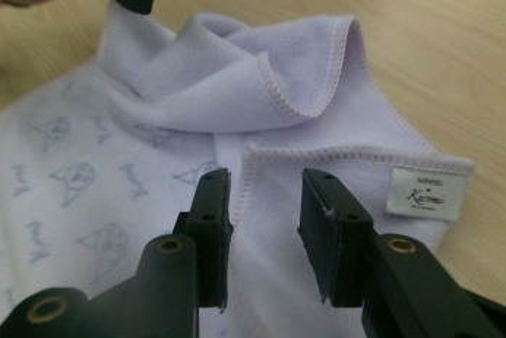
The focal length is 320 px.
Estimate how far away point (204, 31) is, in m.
0.187
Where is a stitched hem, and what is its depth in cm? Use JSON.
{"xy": [250, 157], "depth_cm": 15.4}
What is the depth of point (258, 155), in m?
0.153
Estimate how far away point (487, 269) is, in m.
0.131
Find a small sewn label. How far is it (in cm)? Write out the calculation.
Location: (427, 192)
Opposite edges: (389, 190), (462, 198)
Size in pixels = √((462 − 389)² + (198 − 190)²) = 73 px
Real size ≈ 2.7 cm
Distance from the camera = focal length × real size / size in pixels = 320 × 2.7 / 73 = 11.8 cm
